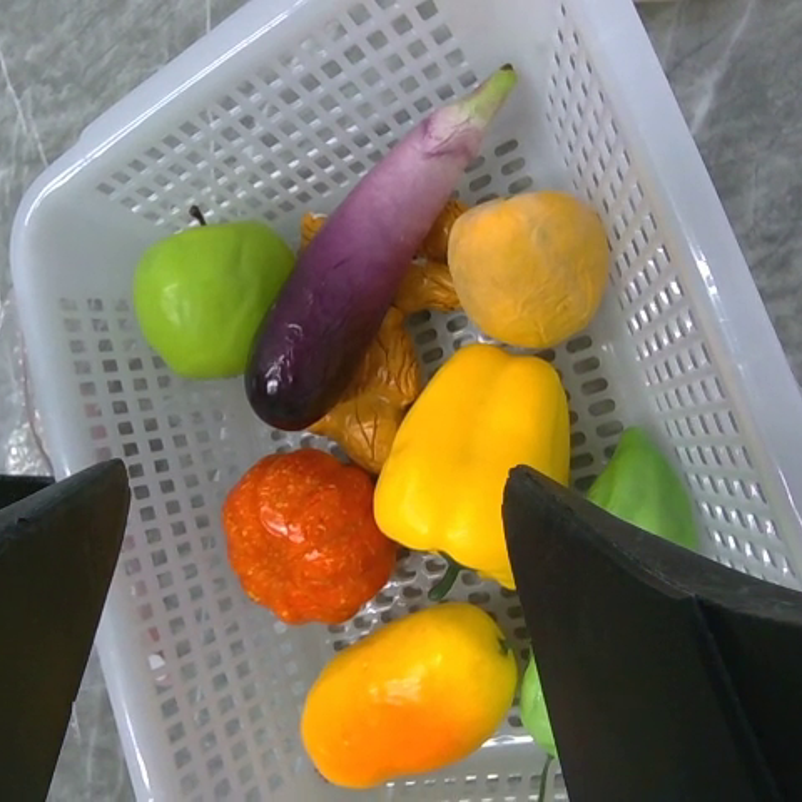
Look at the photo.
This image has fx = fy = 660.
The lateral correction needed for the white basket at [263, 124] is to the left.
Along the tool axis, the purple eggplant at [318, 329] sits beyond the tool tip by 10.8 cm.
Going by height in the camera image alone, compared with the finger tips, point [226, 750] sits lower.
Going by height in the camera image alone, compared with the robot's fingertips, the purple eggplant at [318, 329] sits higher.
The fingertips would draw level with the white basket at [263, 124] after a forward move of 18.7 cm.
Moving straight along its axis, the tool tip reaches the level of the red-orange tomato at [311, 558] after 4.2 cm.
